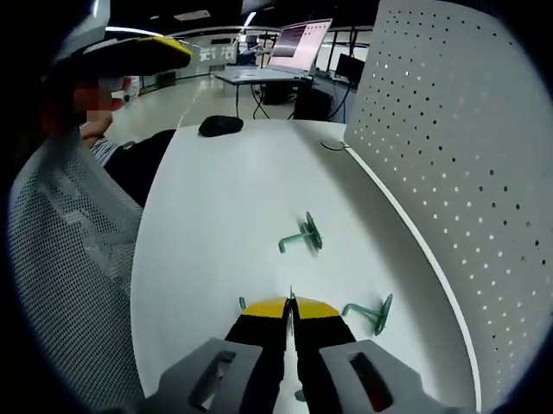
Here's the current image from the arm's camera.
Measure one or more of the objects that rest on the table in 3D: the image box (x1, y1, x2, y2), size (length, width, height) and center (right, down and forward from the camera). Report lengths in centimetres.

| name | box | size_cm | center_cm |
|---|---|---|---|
| green plastic hook | [278, 212, 322, 254] | [4.3, 3.7, 1.5] | [2.4, 2.8, 19.5] |

